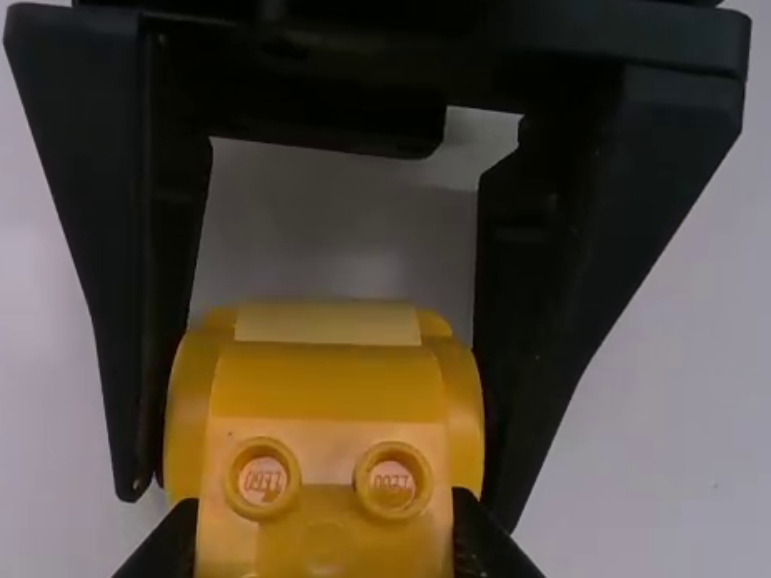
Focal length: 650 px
how much do i slide the jaws over and up or down so they're lined up on the studded yellow block near <325, 430>
Give it in cm. Reply in plain English.
0.0 centimeters right and 2.0 centimeters up in the gripper's own frame.
